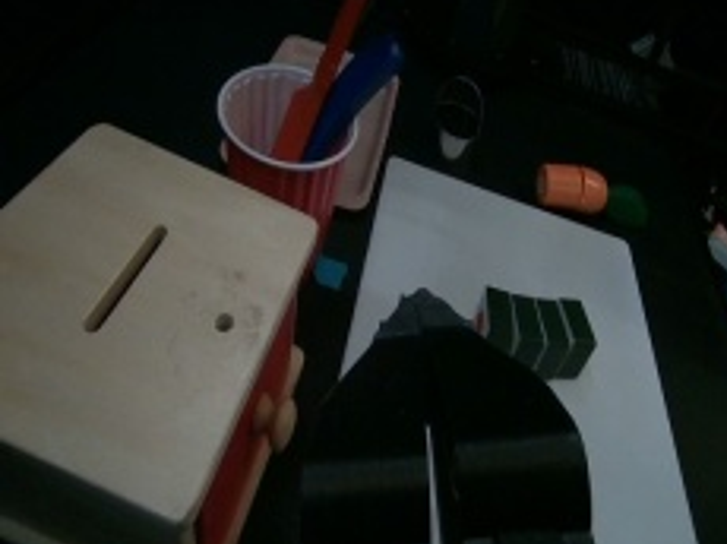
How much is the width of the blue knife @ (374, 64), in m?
The blue knife @ (374, 64): about 0.027 metres.
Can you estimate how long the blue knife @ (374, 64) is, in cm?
Approximately 9.8 centimetres.
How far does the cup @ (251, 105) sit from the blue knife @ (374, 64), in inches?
That's roughly 4.3 inches.
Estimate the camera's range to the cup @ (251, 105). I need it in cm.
Close to 38.7 centimetres.
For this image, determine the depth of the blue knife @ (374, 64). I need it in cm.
Its depth is about 34.5 centimetres.
